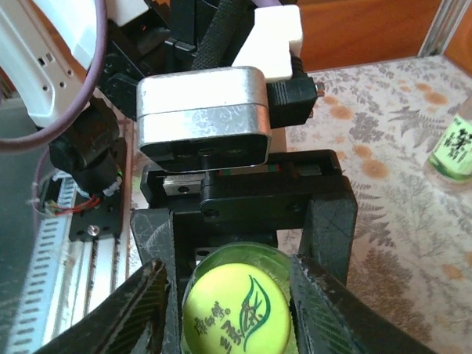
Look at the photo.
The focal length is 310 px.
The distance from the camera to the yellow-green cap comes out to 8 cm.
